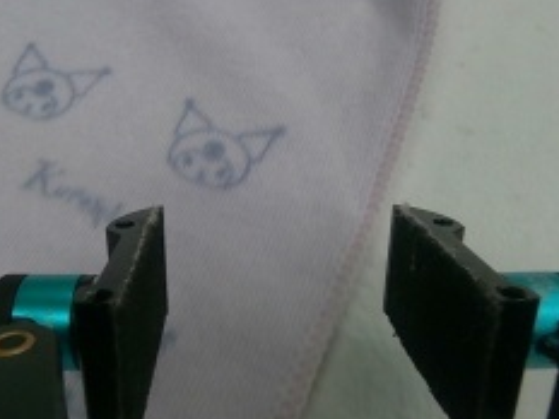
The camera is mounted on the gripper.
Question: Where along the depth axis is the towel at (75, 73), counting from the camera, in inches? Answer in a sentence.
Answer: The depth of the towel at (75, 73) is 5.8 in.

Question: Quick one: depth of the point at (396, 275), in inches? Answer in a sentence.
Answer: The camera is separated from the point at (396, 275) by 3.7 in.

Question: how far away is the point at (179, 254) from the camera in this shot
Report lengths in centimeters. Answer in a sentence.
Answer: In camera coordinates, the point at (179, 254) has a depth of 12.1 cm.

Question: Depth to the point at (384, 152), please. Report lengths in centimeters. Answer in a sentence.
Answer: The point at (384, 152) lies at roughly 13.9 cm from the camera.

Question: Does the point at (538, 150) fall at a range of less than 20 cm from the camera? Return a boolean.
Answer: true

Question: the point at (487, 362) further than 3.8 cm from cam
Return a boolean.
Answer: true

